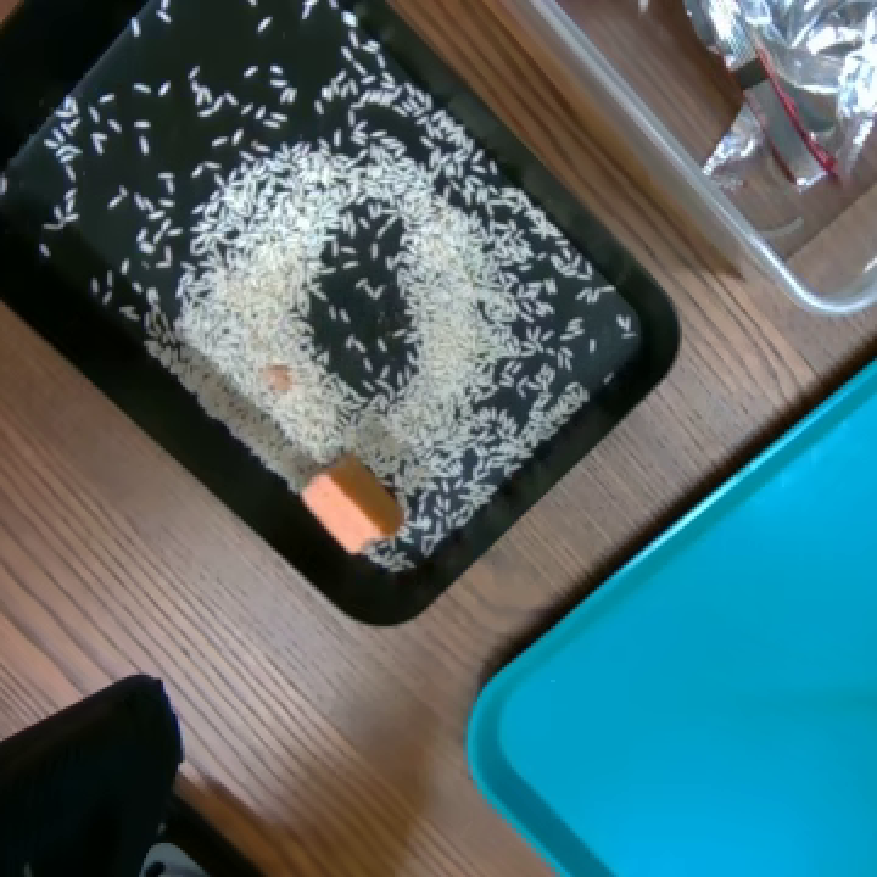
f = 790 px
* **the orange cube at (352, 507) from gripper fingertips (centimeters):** 24.1
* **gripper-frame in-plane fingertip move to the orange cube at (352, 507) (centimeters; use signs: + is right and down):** [-8.2, 9.4]
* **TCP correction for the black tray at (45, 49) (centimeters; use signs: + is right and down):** [-19.9, -7.5]
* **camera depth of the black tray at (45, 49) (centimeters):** 30.7
